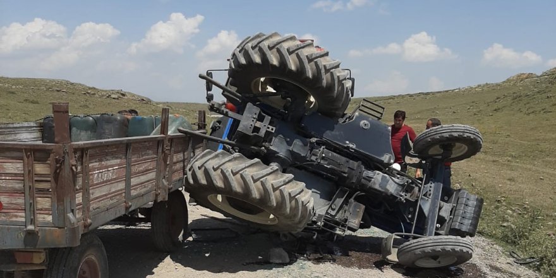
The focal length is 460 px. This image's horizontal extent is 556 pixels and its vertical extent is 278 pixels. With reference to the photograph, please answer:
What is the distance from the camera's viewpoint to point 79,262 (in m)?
3.61

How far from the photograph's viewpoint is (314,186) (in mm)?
6094

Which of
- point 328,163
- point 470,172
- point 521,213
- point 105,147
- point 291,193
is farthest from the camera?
point 470,172

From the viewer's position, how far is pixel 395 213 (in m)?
6.35

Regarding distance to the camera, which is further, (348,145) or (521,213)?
(521,213)

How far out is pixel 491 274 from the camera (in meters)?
5.81

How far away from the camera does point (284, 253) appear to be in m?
5.68

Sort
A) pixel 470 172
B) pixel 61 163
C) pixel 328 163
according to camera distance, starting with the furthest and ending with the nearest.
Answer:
pixel 470 172, pixel 328 163, pixel 61 163

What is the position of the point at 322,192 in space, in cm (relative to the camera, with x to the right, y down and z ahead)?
(59, 70, 611)

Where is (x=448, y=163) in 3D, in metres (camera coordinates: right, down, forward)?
(2.53, 0.36, 6.90)

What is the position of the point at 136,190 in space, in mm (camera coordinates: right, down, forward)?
(-1300, 474, 4277)

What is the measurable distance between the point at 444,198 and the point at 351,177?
4.65ft

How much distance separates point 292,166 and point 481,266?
279 cm

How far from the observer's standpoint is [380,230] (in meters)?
7.78

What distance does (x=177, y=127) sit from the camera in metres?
5.95

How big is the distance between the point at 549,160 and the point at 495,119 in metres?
13.1

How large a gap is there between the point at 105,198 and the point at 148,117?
2571 millimetres

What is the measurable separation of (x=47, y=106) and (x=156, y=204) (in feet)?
75.7

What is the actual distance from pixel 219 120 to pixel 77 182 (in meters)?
3.57

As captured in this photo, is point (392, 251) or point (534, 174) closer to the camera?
point (392, 251)

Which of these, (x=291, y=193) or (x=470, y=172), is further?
(x=470, y=172)

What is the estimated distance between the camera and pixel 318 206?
5973 millimetres

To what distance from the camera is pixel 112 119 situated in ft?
19.6
